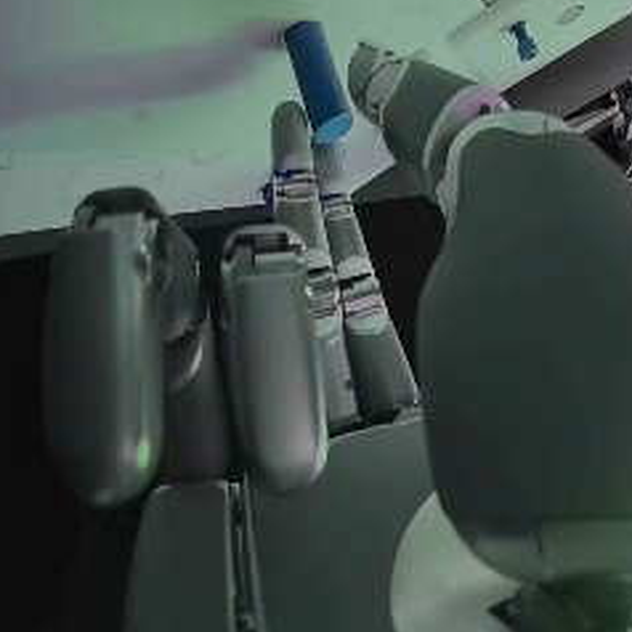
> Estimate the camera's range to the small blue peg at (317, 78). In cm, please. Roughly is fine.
~12 cm
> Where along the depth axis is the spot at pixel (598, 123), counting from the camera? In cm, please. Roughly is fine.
~115 cm
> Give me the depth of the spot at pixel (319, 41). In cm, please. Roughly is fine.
~12 cm
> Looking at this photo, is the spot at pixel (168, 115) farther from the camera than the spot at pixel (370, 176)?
No
